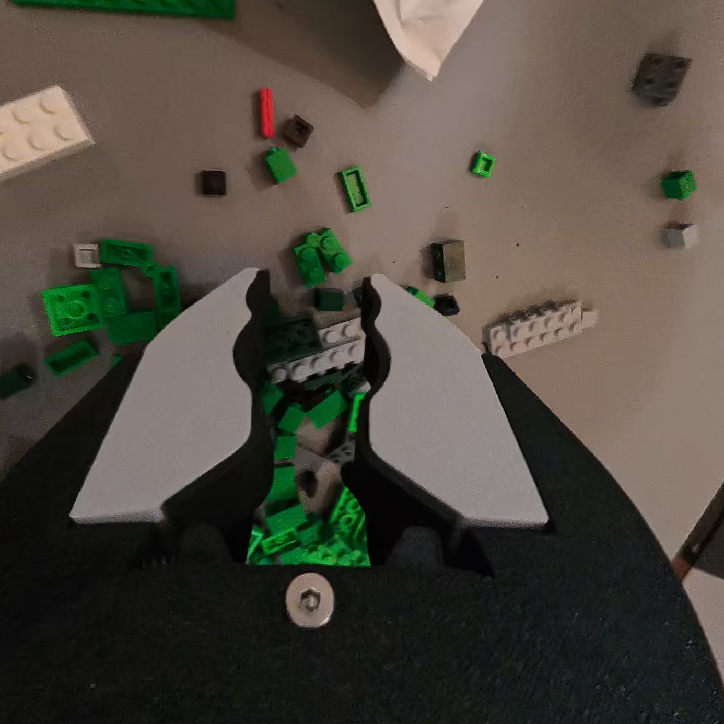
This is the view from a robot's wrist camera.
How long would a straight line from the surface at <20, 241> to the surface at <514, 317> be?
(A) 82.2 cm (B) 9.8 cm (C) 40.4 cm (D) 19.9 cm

(D) 19.9 cm

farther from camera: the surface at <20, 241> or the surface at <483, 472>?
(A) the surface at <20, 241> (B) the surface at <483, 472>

(A) the surface at <20, 241>

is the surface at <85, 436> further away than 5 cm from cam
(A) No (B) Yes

(B) Yes

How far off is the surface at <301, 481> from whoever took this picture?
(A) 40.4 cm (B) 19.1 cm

(B) 19.1 cm

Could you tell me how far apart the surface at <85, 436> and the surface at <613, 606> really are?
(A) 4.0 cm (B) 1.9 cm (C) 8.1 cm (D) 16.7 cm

(C) 8.1 cm

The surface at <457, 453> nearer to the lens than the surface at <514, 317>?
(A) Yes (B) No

(A) Yes

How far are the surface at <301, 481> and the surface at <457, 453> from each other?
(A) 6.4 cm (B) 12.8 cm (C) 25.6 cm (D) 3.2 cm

(B) 12.8 cm

